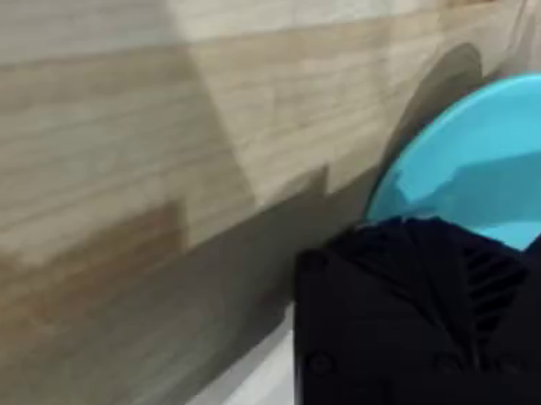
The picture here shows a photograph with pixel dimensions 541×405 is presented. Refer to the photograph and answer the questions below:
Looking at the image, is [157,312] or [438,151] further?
[438,151]

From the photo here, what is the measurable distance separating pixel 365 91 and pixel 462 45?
7.4cm

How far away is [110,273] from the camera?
10.1 cm

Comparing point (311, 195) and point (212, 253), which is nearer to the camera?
point (212, 253)

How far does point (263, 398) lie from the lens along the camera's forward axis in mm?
194

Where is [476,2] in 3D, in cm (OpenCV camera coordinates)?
(7.9, -7.7, 19.3)

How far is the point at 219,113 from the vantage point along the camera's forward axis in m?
0.11

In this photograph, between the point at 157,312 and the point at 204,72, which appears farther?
the point at 157,312

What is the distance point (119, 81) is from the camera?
0.08 m

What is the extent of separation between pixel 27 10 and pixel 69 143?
2.1 cm

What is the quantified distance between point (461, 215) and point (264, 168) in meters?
0.11

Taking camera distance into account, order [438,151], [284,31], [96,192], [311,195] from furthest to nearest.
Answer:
[438,151], [311,195], [284,31], [96,192]

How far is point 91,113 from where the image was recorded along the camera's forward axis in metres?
0.08

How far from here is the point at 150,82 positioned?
0.291ft

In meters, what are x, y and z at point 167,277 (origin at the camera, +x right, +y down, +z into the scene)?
(-0.023, 0.017, 0.116)

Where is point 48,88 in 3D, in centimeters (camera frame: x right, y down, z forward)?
(-3.2, -1.7, 7.5)

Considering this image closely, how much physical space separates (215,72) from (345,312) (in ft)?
0.25

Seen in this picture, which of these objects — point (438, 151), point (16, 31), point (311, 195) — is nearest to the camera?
point (16, 31)

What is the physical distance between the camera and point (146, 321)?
0.12 meters

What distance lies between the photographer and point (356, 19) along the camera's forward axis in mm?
131

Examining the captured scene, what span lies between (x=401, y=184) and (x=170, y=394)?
10.5 centimetres

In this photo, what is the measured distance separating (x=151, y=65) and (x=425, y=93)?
118mm

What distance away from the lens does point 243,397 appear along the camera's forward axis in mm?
179
